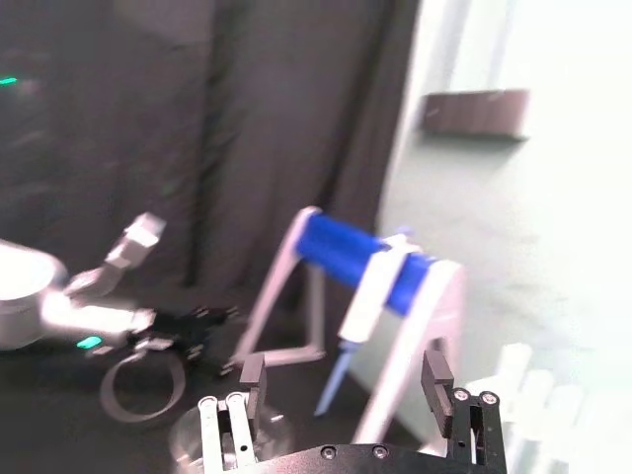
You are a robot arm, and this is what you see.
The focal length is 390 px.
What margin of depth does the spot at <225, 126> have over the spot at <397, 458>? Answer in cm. Estimated 79.9 centimetres.
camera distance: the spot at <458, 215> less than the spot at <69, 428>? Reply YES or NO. NO
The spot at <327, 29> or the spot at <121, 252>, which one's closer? That's the spot at <121, 252>.
